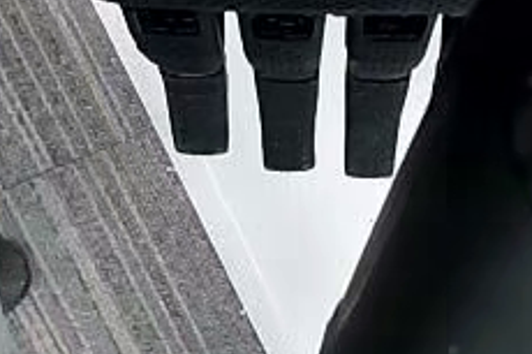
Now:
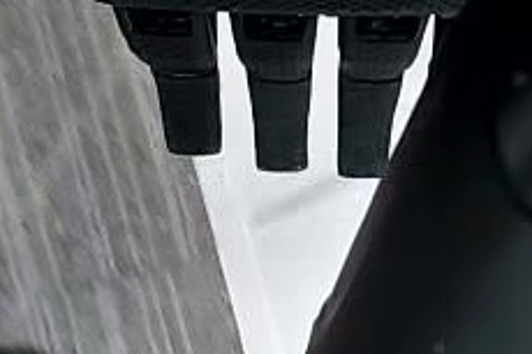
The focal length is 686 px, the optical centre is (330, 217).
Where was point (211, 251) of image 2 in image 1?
[146, 128]
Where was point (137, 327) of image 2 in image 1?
[86, 213]
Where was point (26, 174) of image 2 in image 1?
out of view
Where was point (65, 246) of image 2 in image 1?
out of view
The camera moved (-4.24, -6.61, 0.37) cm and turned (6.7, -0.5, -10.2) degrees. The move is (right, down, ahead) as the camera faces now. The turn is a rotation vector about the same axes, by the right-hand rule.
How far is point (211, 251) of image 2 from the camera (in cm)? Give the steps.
Match in image 1: (146, 128)
Lens distortion: small
Corrected for the turn = (146, 128) rotated by (-6.7, 0.5, 10.2) degrees = (166, 178)
Parallax in y = 178 − 251 = -73 px
Pixels from centre = 178 − 217 = -39 px
Depth = (focal length × move down − pixels from centre × move ahead) / parallax = (686 × (-6.61) − (-39) × 0.37) / (-73) = (-4534.46 − (-14.43)) / (-73) = -4520.03 / (-73) = 61.9 cm
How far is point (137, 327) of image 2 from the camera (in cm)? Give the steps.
Match in image 1: (86, 213)
Lens distortion: small
Corrected for the turn = (86, 213) rotated by (-6.7, 0.5, 10.2) degrees = (90, 250)
Parallax in y = 250 − 327 = -77 px
Pixels from centre = 250 − 217 = 33 px
Depth = (focal length × move down − pixels from centre × move ahead) / parallax = (686 × (-6.61) − 33 × 0.37) / (-77) = (-4534.46 − 12.21) / (-77) = -4546.67 / (-77) = 59.0 cm
